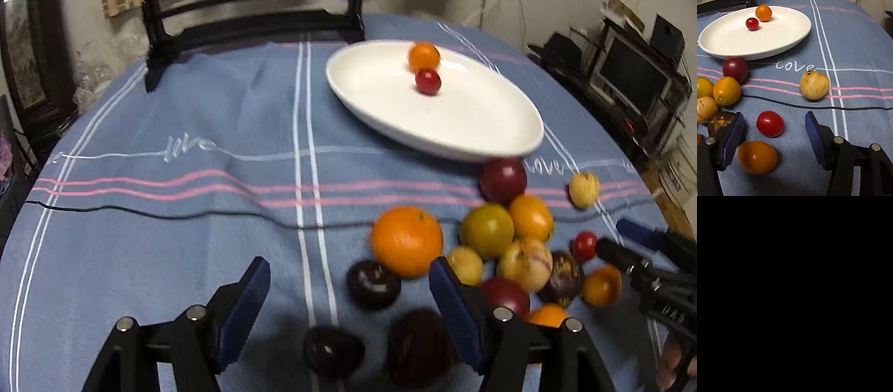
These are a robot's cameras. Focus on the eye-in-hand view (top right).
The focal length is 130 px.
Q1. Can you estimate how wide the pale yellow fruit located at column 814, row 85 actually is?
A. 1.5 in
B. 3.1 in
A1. A.

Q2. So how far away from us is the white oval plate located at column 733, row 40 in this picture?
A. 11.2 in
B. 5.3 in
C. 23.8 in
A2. A.

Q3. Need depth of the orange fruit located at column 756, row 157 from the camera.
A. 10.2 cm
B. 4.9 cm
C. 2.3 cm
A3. A.

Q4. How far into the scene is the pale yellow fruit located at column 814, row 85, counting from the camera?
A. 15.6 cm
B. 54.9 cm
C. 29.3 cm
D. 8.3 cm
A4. A.

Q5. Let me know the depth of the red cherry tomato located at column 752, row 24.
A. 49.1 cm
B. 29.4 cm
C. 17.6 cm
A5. B.

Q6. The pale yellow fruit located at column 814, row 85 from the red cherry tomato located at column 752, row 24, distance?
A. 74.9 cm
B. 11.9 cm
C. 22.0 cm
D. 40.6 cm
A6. C.

